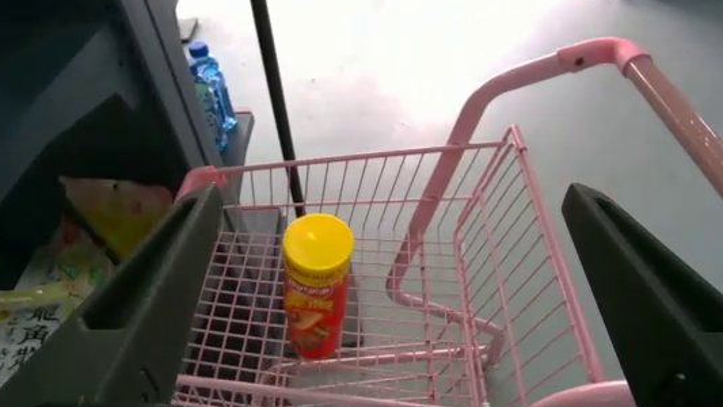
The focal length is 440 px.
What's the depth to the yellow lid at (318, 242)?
About 413 mm.
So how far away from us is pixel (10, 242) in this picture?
Roughly 740 mm.
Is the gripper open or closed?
It is open.
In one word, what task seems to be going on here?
Shopping
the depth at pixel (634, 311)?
It's roughly 92 mm from the lens.
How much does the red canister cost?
I can't tell its price from the photo.
